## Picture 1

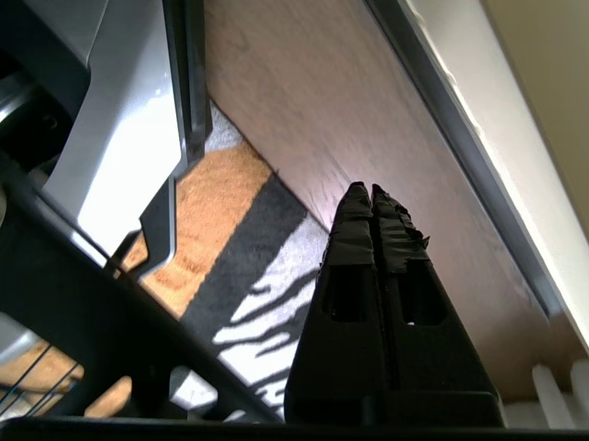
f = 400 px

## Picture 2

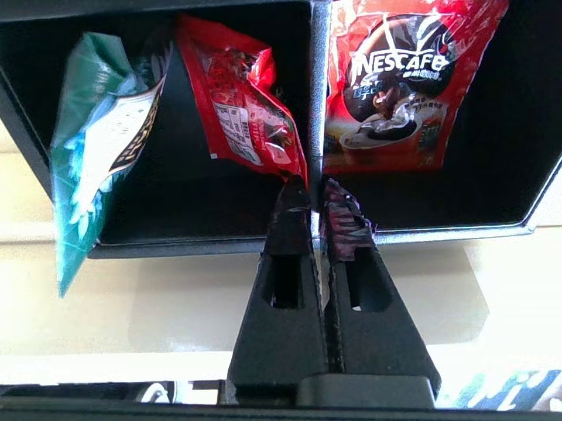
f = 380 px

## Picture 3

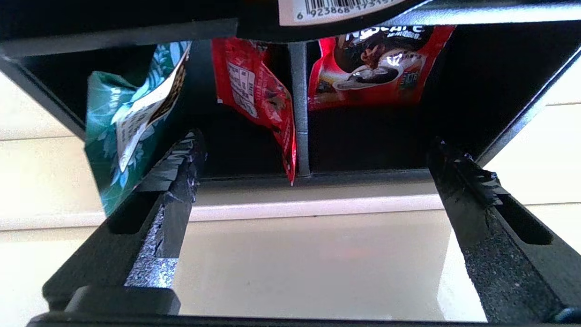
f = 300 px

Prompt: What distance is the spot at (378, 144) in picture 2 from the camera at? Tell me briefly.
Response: Its depth is about 187 millimetres.

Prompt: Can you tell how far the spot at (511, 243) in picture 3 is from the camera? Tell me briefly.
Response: I'd estimate 78 millimetres.

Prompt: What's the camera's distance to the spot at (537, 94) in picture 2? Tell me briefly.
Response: That's 156 millimetres.

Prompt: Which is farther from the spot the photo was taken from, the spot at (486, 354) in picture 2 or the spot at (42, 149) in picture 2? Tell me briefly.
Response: The spot at (486, 354) in picture 2, by depth.

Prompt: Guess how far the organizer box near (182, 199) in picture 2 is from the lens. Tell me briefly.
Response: Somewhere near 180 millimetres.

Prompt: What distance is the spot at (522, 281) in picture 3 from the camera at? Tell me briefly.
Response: Somewhere near 73 millimetres.

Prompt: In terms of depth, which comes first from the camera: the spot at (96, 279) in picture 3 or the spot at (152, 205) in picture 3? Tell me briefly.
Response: That's the spot at (96, 279) in picture 3.

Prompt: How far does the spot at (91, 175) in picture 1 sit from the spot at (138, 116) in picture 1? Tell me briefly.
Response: I get 74 millimetres.

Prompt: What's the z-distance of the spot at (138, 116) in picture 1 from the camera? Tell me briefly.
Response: Somewhere near 345 millimetres.

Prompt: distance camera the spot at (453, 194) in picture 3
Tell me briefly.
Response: It's roughly 112 millimetres from the lens.

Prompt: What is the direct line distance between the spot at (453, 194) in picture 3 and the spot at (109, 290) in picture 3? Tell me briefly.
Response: Looks like 111 millimetres.

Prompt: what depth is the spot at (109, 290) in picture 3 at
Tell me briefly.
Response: Somewhere near 62 millimetres.

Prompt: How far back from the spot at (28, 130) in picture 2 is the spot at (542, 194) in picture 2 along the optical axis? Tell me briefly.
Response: Roughly 44 millimetres.

